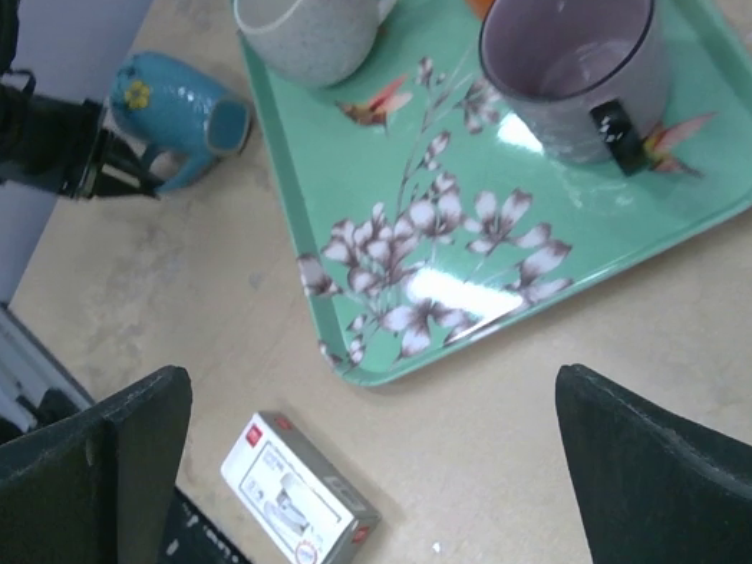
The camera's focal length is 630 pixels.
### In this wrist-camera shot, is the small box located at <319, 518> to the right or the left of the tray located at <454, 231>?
Left

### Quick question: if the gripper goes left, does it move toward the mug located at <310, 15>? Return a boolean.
True

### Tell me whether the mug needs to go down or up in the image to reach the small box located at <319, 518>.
Down

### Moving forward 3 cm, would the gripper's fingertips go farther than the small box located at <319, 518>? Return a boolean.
False

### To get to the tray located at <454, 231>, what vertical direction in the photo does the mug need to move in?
Down

